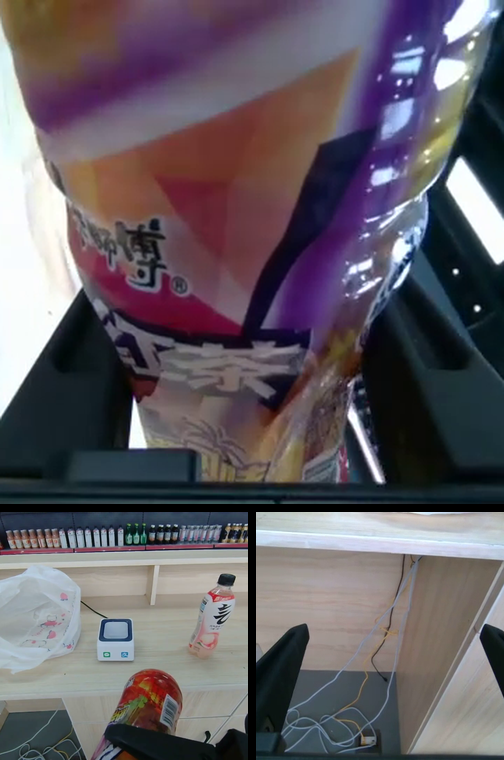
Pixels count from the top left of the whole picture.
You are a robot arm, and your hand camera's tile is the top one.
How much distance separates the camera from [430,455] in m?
0.073

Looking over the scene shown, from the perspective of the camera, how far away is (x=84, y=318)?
8.9 cm

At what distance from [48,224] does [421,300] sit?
43.3cm

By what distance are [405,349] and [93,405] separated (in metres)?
0.055

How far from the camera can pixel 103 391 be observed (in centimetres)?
7.5

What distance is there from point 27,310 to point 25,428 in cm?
32.7

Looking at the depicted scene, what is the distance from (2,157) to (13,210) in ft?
0.180

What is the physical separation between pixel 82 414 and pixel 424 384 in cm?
5.5

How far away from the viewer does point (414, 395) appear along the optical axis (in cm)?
7.8

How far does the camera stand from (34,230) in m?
0.420

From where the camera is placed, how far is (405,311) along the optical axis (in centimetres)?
9.4

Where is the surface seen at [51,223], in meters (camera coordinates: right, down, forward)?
(-0.210, -0.030, 0.461)

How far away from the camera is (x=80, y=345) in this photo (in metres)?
0.085

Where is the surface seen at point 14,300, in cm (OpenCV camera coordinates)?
(-18.7, 3.8, 34.6)

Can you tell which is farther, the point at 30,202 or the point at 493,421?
the point at 30,202

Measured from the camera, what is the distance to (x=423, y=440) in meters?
0.075

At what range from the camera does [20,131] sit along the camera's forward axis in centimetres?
46.2

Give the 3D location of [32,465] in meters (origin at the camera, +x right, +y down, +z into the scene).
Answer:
(-0.031, 0.030, 0.063)
